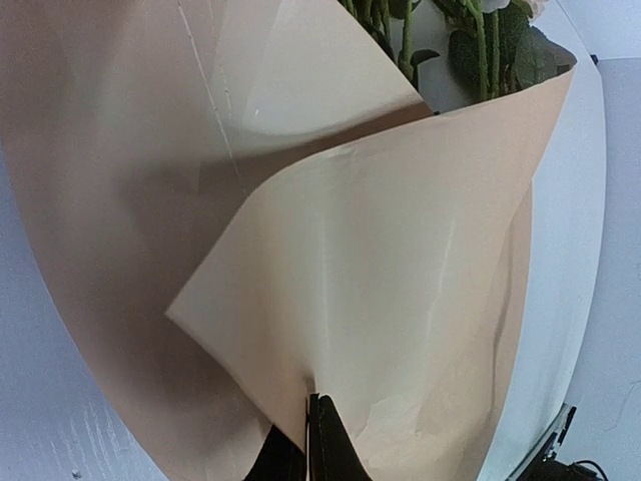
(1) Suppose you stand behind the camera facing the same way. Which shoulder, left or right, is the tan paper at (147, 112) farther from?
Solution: Right.
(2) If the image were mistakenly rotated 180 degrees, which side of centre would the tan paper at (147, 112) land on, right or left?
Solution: Right.
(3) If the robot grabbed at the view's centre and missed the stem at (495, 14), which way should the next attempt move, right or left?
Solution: Right.
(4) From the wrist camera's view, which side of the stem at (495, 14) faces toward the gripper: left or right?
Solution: Left.
